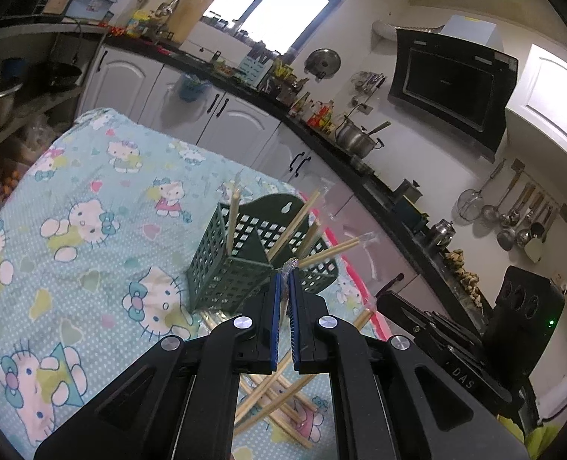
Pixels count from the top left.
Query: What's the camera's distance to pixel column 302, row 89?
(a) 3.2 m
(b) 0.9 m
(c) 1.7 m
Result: (c)
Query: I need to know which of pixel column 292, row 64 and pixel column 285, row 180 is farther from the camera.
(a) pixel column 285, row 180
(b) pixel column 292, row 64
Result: (b)
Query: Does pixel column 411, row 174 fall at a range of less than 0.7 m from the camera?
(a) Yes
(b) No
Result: (b)
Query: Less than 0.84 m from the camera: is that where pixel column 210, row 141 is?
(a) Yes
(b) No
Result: (b)
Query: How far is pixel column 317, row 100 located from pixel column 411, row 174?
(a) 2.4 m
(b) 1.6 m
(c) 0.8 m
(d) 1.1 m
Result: (d)
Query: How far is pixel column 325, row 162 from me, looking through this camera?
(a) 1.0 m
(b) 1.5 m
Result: (a)
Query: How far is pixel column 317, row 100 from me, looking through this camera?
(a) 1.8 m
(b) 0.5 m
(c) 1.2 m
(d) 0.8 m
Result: (a)
